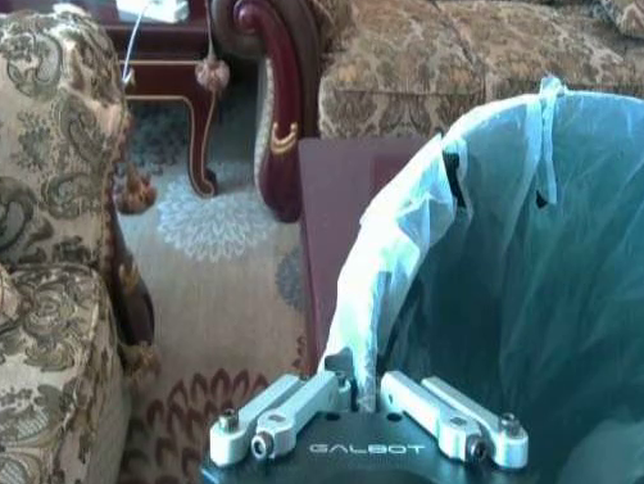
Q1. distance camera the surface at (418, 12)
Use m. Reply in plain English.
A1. The surface at (418, 12) is at a depth of 1.558 m.

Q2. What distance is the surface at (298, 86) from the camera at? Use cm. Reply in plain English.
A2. The range from the camera to the surface at (298, 86) is 126.6 cm.

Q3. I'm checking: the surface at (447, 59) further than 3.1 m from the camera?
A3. No.

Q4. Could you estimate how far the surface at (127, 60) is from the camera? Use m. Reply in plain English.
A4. The camera is separated from the surface at (127, 60) by 1.245 m.

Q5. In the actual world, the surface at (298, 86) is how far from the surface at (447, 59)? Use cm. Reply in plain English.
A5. A straight line from the surface at (298, 86) to the surface at (447, 59) would be 48.5 cm long.

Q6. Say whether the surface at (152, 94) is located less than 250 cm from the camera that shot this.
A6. Yes.

